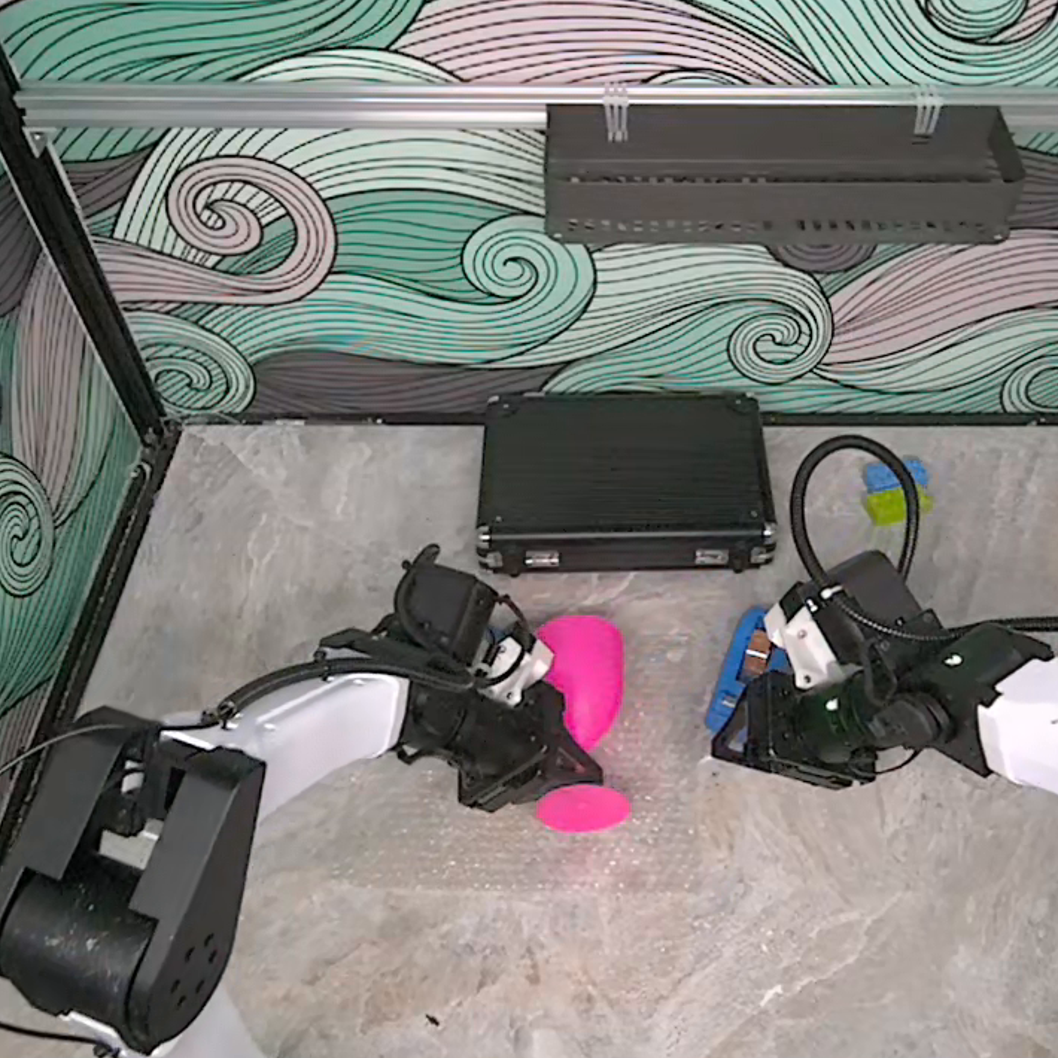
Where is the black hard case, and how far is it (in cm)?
(549, 498), 110.7 cm
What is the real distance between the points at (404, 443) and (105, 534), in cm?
34.0
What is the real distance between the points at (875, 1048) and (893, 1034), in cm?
1.9
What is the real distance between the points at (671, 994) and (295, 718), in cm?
43.1
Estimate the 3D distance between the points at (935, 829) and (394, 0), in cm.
84.4
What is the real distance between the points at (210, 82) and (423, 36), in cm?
20.1
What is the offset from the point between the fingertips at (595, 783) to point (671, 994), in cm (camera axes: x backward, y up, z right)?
4.8, -15.2, 6.0
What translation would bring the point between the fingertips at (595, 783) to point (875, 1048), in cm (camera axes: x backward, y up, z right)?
7.5, -18.0, 21.1
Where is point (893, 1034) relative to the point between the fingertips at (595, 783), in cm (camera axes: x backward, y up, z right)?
6.7, -17.4, 22.7
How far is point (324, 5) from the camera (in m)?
0.927
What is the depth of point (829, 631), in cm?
71.4
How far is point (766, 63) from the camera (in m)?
0.966
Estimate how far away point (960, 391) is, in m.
1.254
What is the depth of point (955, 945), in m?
0.859
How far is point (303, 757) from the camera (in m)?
0.574
